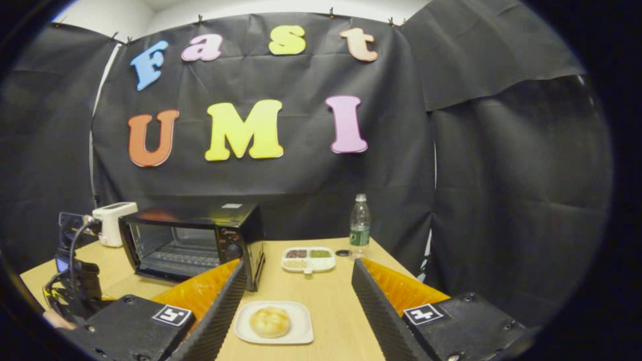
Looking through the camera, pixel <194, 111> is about 81.3 centimetres away.
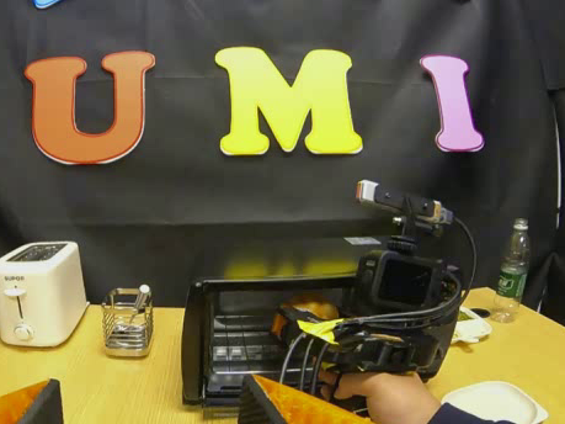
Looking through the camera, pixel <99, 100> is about 77.5 centimetres away.
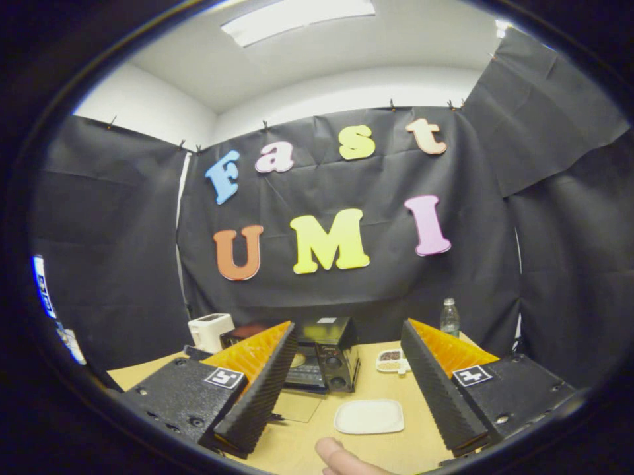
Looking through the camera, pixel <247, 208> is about 112.2 centimetres away.
